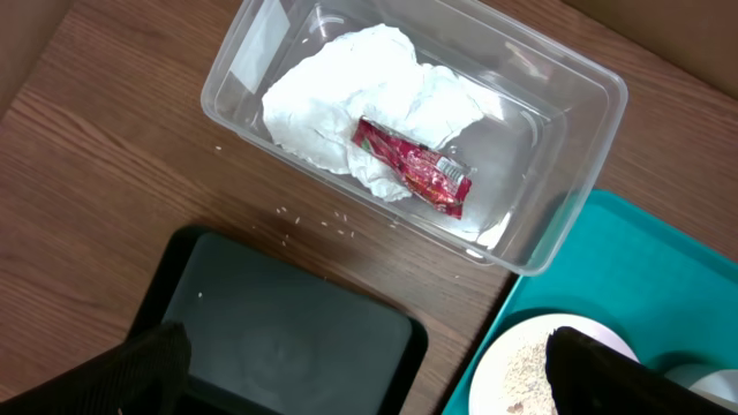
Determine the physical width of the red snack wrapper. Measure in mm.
42 mm
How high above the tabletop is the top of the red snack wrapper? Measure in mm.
38 mm
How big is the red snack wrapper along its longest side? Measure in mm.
131 mm
